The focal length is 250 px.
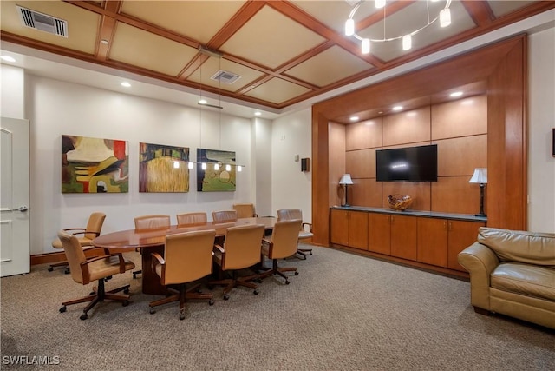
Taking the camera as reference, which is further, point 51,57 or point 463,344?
point 51,57

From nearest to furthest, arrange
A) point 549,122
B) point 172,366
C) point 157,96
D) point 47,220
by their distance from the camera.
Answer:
point 172,366
point 549,122
point 47,220
point 157,96

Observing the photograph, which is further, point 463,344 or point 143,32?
point 143,32

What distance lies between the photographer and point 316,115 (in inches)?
229

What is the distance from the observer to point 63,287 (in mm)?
3443

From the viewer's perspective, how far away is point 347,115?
17.5ft

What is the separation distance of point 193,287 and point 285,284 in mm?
1260

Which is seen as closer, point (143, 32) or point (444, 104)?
point (143, 32)

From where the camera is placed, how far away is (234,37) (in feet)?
11.5

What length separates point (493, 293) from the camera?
2.62m

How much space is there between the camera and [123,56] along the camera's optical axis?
4012mm

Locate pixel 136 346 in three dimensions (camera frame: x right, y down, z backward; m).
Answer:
(-1.25, 1.42, -2.20)

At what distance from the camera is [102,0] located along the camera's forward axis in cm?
279

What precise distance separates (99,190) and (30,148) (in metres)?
1.21

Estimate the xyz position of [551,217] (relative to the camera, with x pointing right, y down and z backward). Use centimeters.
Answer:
(332, 39, -302)

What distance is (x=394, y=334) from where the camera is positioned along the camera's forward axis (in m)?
2.38

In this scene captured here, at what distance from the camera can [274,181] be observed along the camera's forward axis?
23.5ft

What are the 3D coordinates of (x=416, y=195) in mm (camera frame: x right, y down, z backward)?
(2718, 203, -4859)

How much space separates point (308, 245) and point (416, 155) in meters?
2.99

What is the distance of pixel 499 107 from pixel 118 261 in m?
5.26

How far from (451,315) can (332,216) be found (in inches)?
121

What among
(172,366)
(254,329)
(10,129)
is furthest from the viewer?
(10,129)

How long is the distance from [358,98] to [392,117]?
0.91 m
